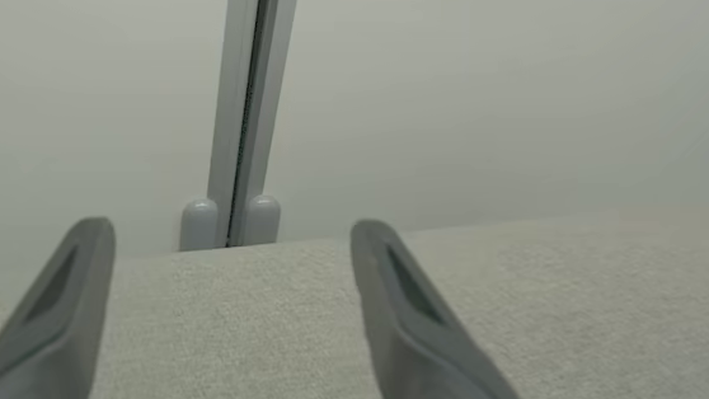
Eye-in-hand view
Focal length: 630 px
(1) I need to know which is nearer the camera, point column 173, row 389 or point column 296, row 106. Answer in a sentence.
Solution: The closer one is point column 173, row 389.
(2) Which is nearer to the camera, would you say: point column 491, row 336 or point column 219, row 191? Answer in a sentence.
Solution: Point column 491, row 336 is the nearer one.
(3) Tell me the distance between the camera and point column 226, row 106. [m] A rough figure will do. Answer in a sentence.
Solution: I'd say 0.59 meters.
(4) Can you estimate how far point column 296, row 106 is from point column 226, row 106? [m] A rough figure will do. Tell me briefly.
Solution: ~0.07 meters
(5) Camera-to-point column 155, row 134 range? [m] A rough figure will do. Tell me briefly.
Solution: Somewhere near 0.57 meters.
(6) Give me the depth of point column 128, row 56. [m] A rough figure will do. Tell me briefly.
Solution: Approximately 0.52 meters.
